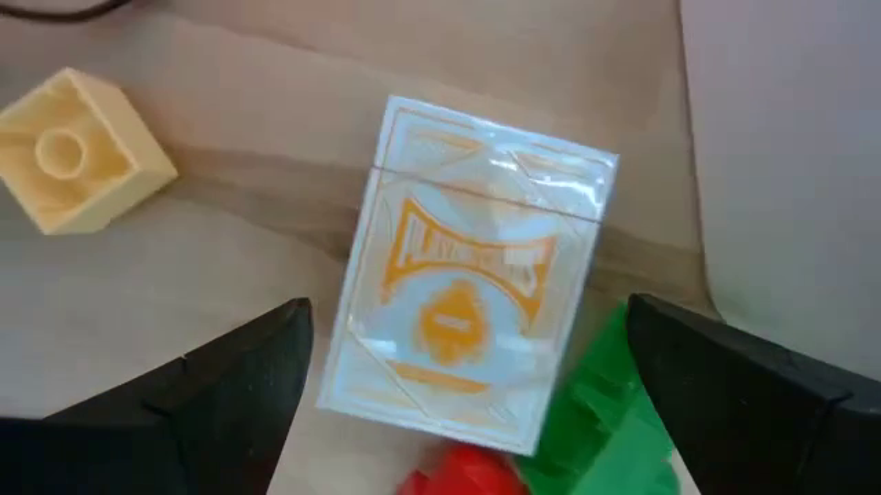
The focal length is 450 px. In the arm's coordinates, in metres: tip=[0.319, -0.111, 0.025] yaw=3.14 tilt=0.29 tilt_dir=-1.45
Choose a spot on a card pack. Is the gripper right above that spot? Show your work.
Card pack: at (468, 282)
Spot straight below the gripper: (478, 306)
Offset right in the image ≈ -0.003 m
Offset up in the image ≈ 0.007 m
Image right, in the arm's axes = (cos(yaw), sin(yaw)) = (cos(3.14), sin(3.14)) = (-1.000, 0.002)
Image up, in the arm's axes = (-sin(yaw), cos(yaw)) = (-0.002, -1.000)
Move = offset right × image right + offset up × image up = -0.003 × (-1.000, 0.002) + 0.007 × (-0.002, -1.000) = (0.003, -0.007) m
Target = tip + move = (0.319, -0.111) + (0.003, -0.007) = (0.322, -0.118) m
Distance to move = √(0.003² + (-0.007)²) = 0.008 m
Lined up (within 0.02 m)? 0.008 < 0.02, so yes
